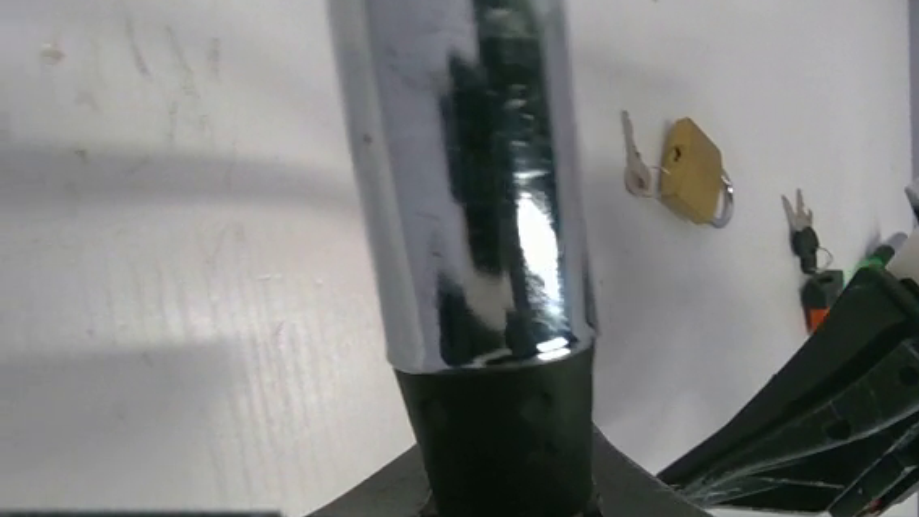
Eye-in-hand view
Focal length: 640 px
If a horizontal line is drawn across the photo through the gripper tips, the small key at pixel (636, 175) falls above it.
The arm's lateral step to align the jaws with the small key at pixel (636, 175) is 6 centimeters to the right.
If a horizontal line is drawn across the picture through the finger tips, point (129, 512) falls below it.
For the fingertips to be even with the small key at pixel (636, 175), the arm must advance 20 centimeters.
